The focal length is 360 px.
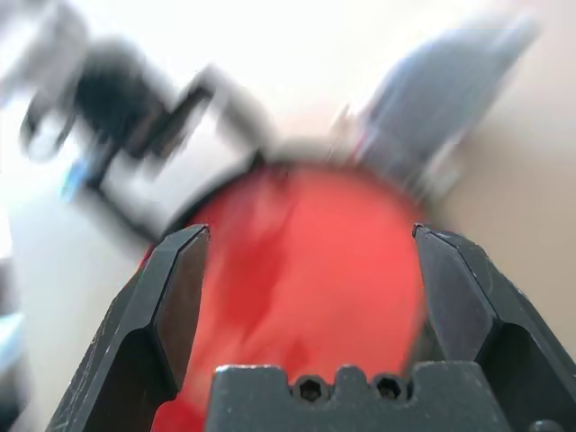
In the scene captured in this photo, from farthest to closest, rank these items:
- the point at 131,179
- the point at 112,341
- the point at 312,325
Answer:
1. the point at 131,179
2. the point at 312,325
3. the point at 112,341

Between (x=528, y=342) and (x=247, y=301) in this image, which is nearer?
(x=528, y=342)

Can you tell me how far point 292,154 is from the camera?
26.3 cm

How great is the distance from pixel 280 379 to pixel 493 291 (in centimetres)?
5.4

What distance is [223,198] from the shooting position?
0.23 metres

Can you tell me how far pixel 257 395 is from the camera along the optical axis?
5.8 centimetres

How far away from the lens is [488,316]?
7.6 cm

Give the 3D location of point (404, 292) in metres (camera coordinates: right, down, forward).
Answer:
(0.062, 0.040, 0.181)

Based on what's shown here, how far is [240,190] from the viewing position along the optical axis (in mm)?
234

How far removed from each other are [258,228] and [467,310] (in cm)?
14.6

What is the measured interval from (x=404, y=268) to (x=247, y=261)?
0.09 m

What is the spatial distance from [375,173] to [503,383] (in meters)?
0.16

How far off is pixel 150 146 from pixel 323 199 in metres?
0.11

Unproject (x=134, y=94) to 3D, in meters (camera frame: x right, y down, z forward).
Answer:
(-0.082, -0.066, 0.193)

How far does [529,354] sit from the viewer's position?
70 mm

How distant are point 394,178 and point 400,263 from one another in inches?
2.25

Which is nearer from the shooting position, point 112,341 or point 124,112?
point 112,341

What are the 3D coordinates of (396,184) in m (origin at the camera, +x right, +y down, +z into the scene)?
(0.069, -0.019, 0.217)

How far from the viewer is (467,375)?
61mm

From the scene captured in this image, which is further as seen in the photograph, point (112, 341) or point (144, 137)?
point (144, 137)

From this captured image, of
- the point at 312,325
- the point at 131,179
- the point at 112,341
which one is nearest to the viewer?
the point at 112,341

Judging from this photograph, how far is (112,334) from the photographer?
0.237 ft

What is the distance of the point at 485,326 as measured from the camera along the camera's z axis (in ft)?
0.25
